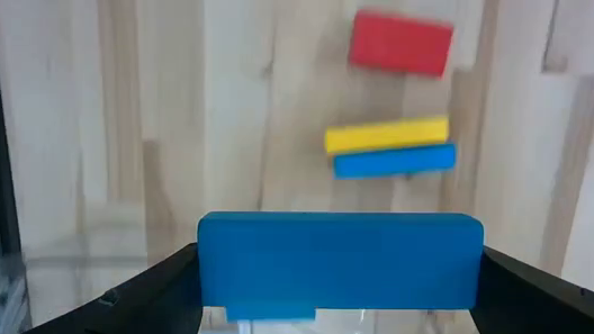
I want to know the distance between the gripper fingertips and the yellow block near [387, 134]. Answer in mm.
135 mm

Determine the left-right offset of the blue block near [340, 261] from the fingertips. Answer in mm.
2 mm to the left

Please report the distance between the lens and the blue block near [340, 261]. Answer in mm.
95 mm

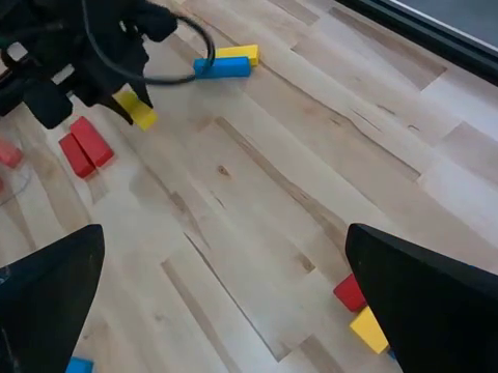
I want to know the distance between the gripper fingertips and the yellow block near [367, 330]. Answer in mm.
238 mm

